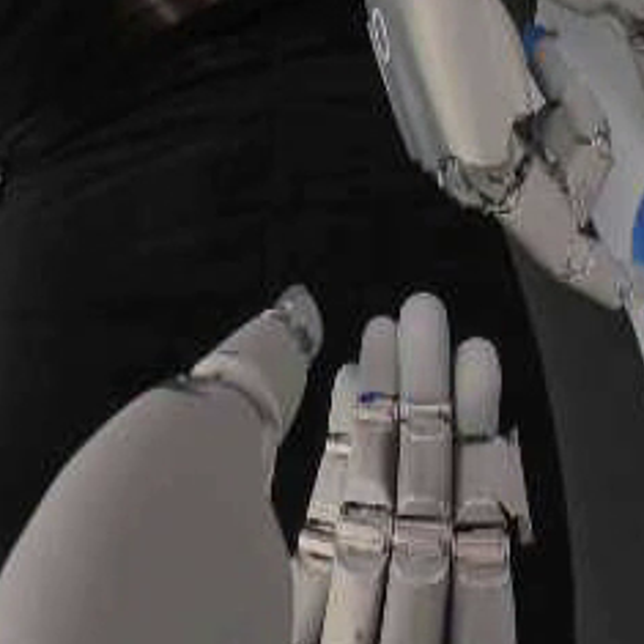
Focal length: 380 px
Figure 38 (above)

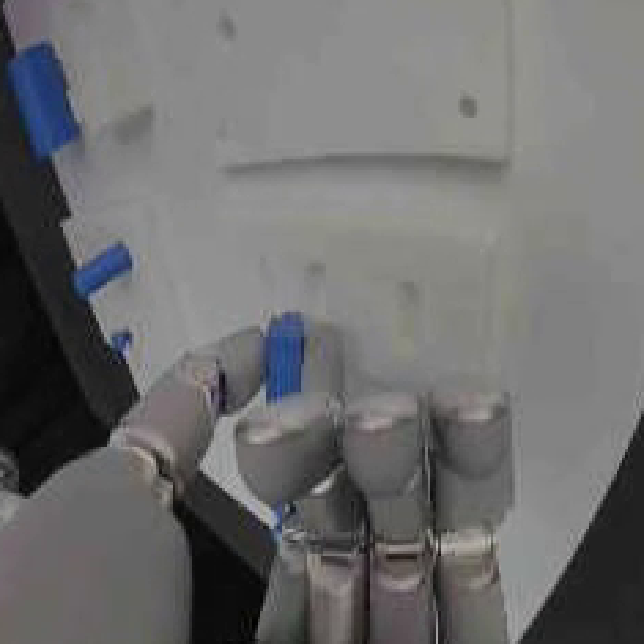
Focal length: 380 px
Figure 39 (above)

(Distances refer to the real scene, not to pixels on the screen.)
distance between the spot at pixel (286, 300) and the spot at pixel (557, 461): 4.5 inches.
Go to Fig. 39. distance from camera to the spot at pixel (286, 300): 6.1 inches.
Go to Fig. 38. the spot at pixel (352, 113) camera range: 42.7 inches.
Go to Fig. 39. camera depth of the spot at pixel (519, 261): 4.2 inches.
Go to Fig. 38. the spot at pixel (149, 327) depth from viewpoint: 32.1 inches.
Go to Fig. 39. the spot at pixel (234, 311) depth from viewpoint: 7.4 inches.
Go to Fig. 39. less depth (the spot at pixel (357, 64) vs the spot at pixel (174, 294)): The spot at pixel (357, 64).
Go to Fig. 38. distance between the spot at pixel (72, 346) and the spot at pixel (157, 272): 10.8 inches.
